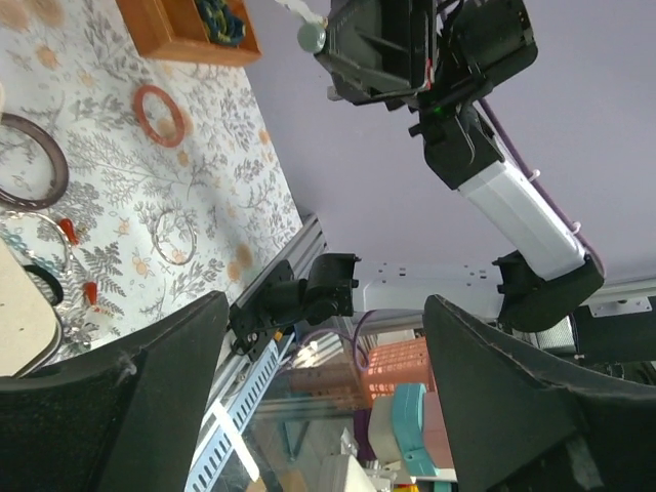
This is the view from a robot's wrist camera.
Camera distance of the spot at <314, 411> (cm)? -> 69.2 centimetres
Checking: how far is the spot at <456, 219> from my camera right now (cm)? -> 82.3 centimetres
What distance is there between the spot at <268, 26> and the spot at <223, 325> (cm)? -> 73.2 centimetres
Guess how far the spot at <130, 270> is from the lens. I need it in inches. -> 15.6 inches
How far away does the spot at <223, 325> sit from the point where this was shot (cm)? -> 14.2 centimetres
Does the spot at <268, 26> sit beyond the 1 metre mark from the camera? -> no
